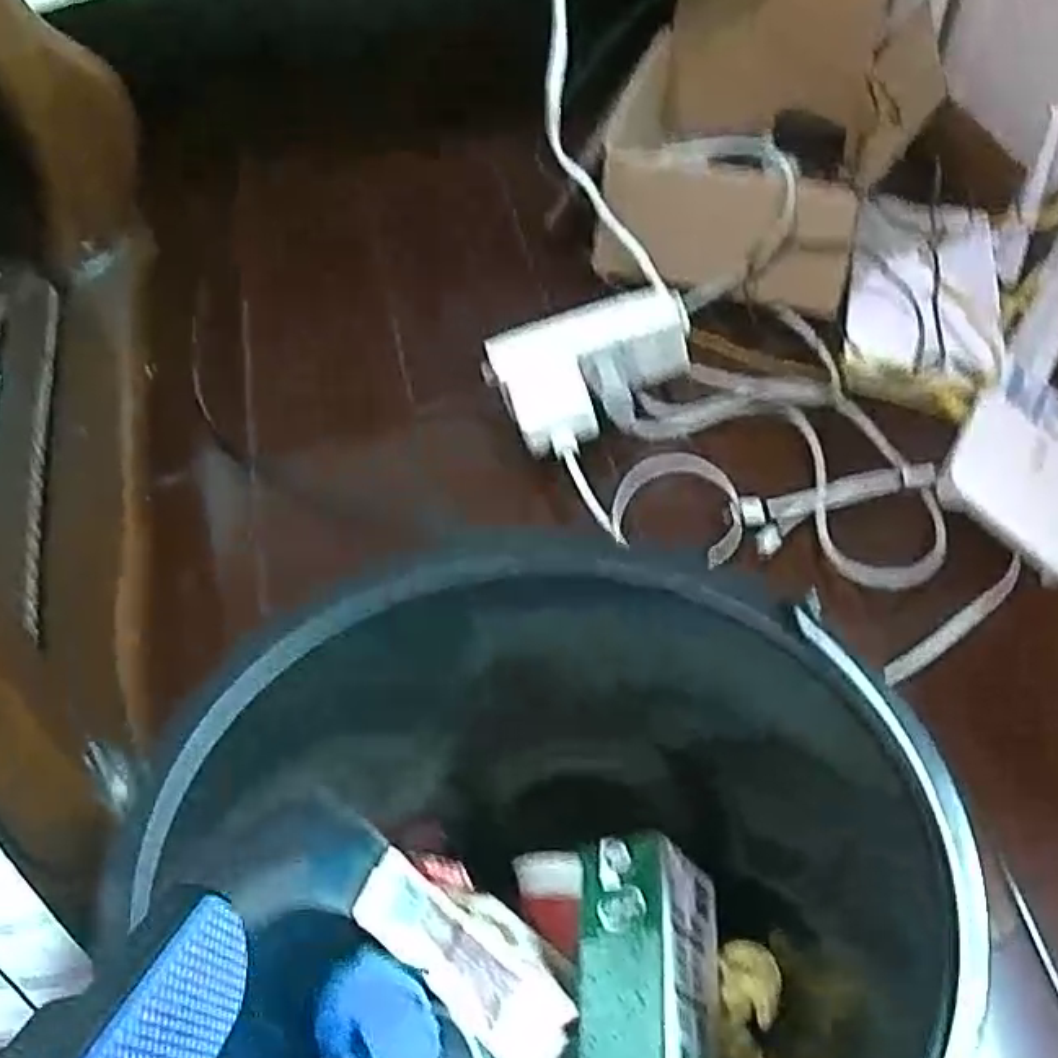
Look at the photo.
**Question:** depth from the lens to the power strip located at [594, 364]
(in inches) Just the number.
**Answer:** 25.4

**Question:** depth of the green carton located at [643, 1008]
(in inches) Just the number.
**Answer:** 14.1

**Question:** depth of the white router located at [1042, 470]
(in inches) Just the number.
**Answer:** 25.3

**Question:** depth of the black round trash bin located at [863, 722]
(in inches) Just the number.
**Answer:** 11.6

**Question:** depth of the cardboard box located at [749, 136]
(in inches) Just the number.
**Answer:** 33.7

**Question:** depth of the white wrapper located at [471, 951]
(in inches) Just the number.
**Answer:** 15.0

